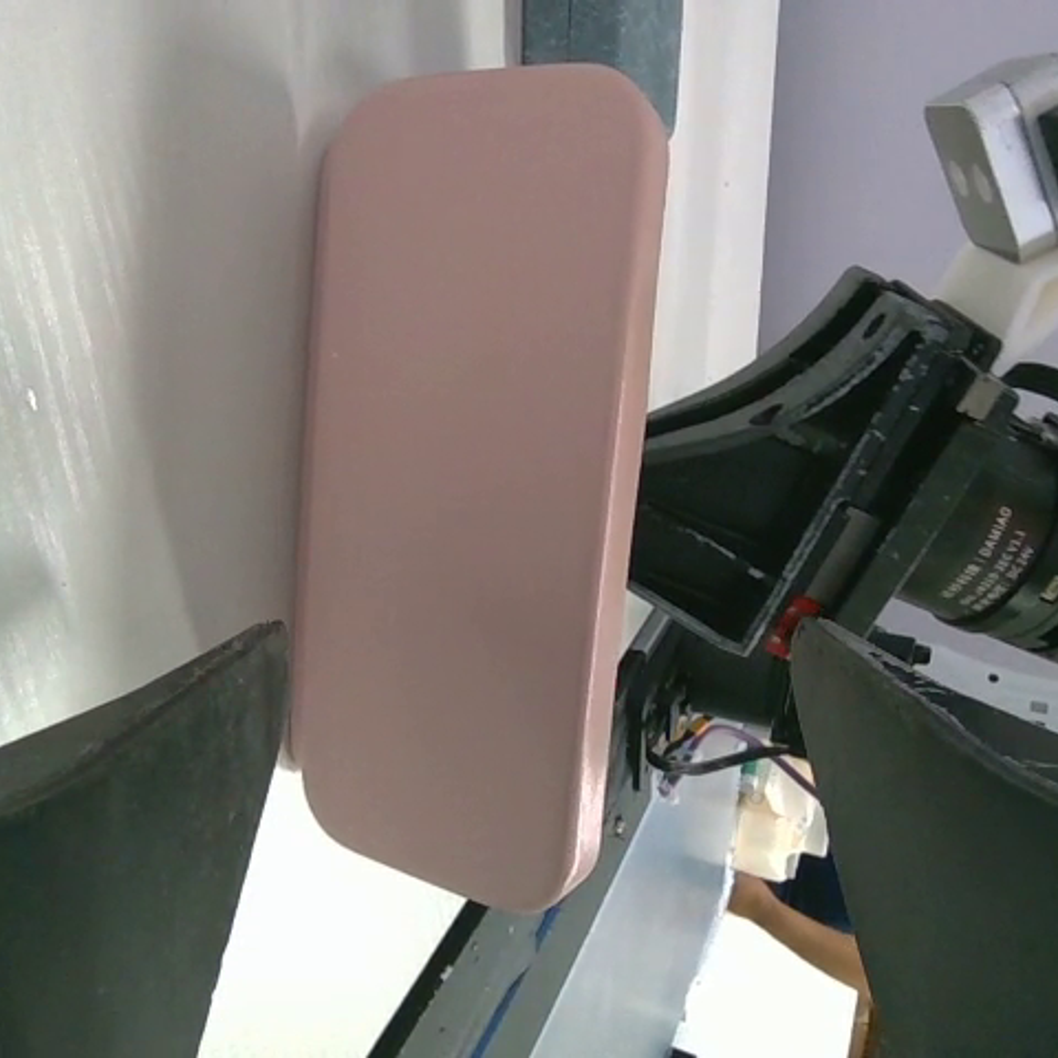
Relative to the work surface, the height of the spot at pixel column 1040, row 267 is 6.1 inches.
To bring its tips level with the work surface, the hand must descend 3.0 inches.
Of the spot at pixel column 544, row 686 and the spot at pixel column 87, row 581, the spot at pixel column 87, row 581 is lower.
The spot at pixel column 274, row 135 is 0.0 inches above the work surface.
